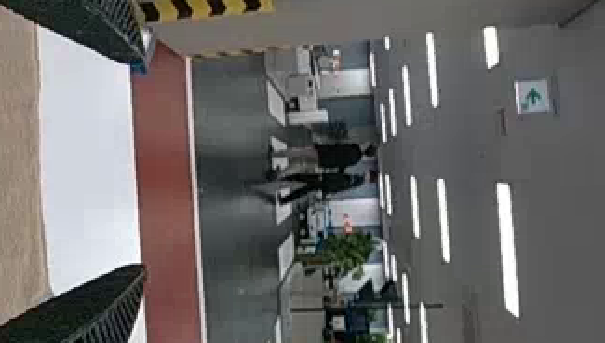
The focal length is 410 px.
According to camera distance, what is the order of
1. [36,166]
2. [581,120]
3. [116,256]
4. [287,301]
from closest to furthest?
[36,166] → [116,256] → [581,120] → [287,301]

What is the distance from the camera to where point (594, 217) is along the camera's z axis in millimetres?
2547

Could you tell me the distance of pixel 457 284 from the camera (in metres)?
5.799

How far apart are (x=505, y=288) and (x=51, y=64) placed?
14.586 feet

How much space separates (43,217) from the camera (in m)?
0.407

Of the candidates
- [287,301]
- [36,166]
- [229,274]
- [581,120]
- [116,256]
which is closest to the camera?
[36,166]

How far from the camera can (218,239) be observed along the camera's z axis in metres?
3.699

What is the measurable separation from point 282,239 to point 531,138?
4621 millimetres

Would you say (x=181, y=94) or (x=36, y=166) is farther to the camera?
(x=181, y=94)

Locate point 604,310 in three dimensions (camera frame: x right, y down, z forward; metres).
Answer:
(1.894, 0.872, 2.521)

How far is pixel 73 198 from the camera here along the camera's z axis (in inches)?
17.81

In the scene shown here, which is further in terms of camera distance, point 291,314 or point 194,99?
point 291,314

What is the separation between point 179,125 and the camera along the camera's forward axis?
2.934 m

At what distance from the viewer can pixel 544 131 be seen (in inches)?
121.06

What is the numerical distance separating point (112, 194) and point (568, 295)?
334.2cm

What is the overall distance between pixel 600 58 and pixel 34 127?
9.508ft

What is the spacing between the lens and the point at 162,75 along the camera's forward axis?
268.1cm

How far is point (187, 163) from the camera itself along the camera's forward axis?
3028mm

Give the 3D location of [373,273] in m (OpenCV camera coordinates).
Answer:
(2.059, 2.956, 11.833)

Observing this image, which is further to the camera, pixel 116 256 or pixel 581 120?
pixel 581 120

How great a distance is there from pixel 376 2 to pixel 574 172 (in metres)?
1.795

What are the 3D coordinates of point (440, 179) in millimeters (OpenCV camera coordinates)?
(2164, 131, 6339)

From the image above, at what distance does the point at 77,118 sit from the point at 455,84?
5.417 m
